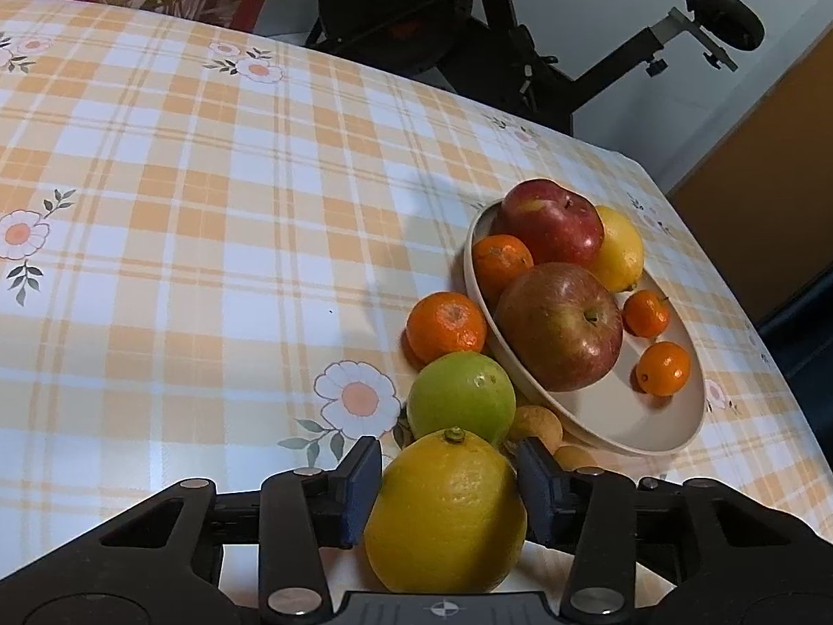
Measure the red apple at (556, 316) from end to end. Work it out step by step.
Physical span: about 6.2 cm
Edge pixels: (525, 272), (601, 377)
Span in the image = sqrt((601 - 525)^2 + (377 - 272)^2) = 130 px
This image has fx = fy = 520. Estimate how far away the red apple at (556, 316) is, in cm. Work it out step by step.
Distance = focal length * physical span / span in the image = 520 * 6.2 / 130 = 24.8 cm
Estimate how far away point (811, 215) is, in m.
0.734
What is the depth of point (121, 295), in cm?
18.4
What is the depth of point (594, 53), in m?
1.254
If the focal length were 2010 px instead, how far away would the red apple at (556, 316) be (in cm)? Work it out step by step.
Distance = focal length * physical span / span in the image = 2010 * 6.2 / 130 = 95.9 cm
